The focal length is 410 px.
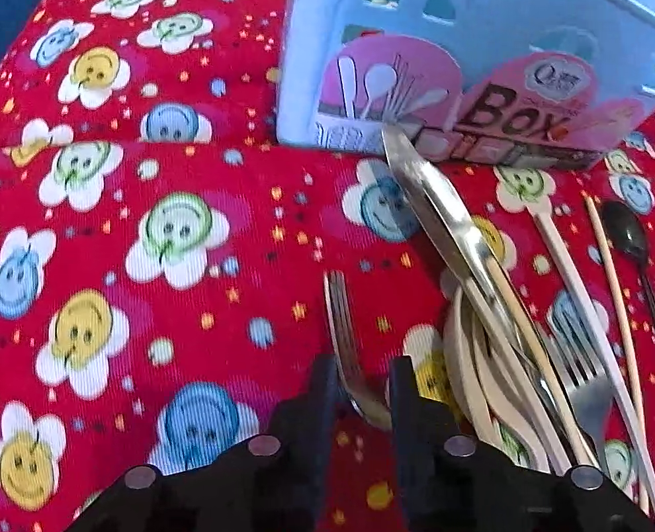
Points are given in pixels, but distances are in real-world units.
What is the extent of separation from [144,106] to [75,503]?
177 millimetres

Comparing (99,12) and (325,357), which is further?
(99,12)

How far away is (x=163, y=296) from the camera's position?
0.140 meters

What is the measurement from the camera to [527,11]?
10.1 cm

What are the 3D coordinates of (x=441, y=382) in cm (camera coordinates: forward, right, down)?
(14.1, 4.1, 4.3)

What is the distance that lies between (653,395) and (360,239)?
16.4cm

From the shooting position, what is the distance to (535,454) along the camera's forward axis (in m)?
0.125

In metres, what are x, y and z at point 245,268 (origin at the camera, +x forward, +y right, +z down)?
(0.147, -0.030, 0.001)

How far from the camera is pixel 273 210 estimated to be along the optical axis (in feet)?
0.515

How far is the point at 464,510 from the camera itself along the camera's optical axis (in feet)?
0.205

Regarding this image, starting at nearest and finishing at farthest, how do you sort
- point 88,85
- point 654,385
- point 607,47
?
point 607,47, point 654,385, point 88,85

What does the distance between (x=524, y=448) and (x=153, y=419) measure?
0.136 m

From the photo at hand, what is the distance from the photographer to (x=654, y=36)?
0.326ft

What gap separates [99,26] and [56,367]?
7.39 inches

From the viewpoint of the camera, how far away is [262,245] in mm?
152

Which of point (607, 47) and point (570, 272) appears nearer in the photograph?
point (607, 47)

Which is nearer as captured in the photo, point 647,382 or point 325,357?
point 325,357

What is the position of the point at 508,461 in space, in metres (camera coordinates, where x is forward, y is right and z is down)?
(0.070, 0.036, 0.040)

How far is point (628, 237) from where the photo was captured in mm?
175

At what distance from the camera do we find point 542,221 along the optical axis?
16.9 cm

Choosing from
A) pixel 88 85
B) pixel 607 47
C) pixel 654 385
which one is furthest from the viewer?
pixel 88 85

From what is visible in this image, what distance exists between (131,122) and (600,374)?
9.65 inches

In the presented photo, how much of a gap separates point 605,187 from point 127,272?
0.243 metres
